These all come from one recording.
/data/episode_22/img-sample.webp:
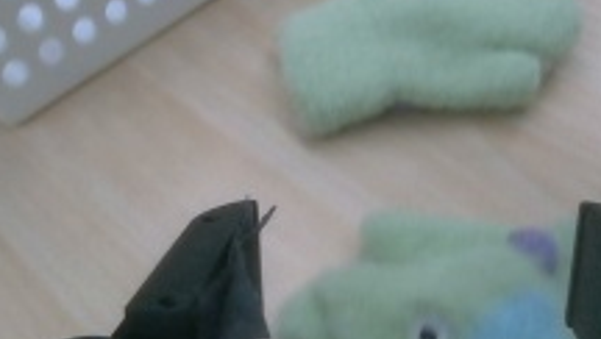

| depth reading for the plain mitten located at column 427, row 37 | 221 mm |
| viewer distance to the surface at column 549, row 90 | 222 mm |
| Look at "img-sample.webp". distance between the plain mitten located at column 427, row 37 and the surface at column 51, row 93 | 147 mm |
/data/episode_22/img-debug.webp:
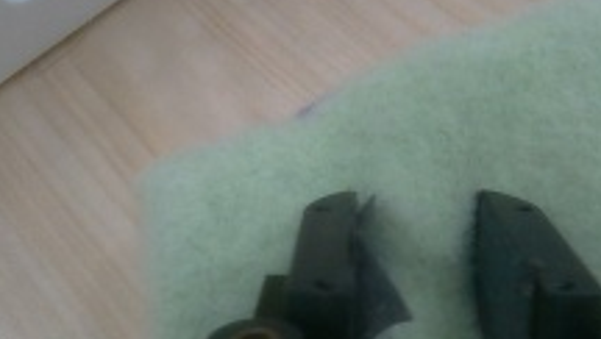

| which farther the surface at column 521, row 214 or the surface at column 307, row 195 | the surface at column 307, row 195 |
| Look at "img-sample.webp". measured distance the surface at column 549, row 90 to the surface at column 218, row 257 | 179 mm |
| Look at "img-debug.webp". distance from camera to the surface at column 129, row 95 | 144 mm |
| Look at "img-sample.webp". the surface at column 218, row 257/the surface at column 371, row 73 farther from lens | the surface at column 371, row 73 |
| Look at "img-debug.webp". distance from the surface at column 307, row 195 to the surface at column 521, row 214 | 38 mm |
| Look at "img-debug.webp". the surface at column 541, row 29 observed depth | 133 mm |
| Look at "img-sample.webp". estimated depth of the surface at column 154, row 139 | 235 mm |
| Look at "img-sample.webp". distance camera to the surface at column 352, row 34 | 229 mm |
